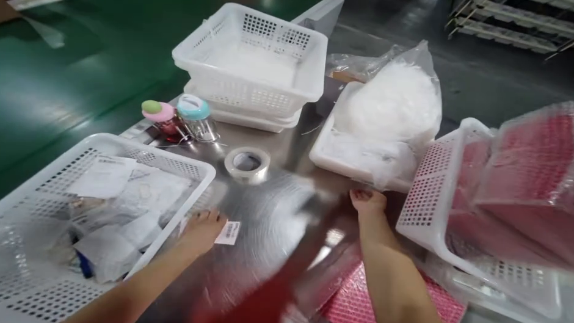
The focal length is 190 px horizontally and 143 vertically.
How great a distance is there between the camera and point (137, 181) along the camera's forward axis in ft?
1.683

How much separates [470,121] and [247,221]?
606 millimetres

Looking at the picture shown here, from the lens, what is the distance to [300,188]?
1.907 ft

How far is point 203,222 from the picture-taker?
1.386 feet

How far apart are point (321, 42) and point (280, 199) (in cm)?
62.6

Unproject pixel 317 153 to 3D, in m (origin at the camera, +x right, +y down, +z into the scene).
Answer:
(0.075, -0.026, 0.477)

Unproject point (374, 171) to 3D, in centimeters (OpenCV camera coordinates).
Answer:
(20.0, 2.9, 44.6)

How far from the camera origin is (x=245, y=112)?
0.516 meters

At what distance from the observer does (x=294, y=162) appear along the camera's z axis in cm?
74.7

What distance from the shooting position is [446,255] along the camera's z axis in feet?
0.911

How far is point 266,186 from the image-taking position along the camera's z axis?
1.901ft

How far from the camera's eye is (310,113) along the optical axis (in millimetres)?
781

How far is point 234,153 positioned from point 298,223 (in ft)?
0.999

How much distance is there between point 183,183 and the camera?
21.29 inches

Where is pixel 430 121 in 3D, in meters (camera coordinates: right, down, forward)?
(0.351, -0.132, 0.467)
